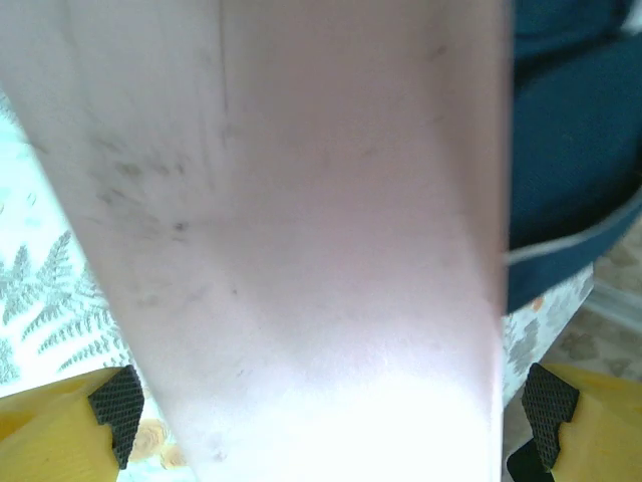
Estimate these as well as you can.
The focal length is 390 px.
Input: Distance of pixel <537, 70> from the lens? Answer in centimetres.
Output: 21.1 cm
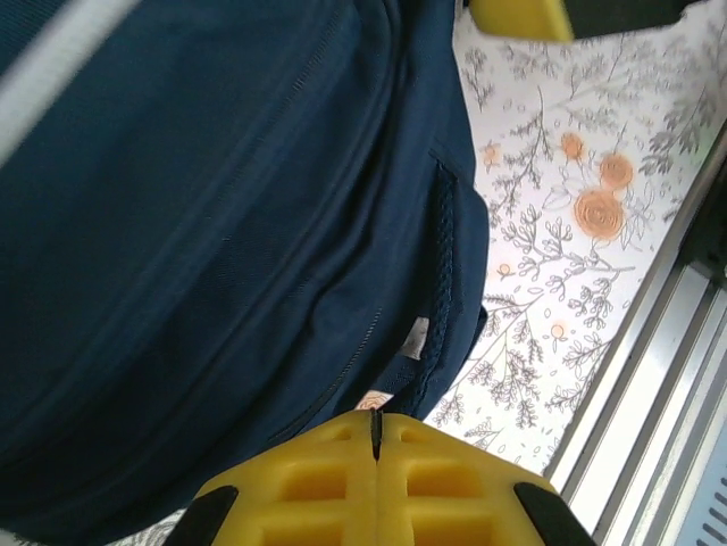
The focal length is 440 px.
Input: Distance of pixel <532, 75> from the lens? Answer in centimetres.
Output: 34.6 cm
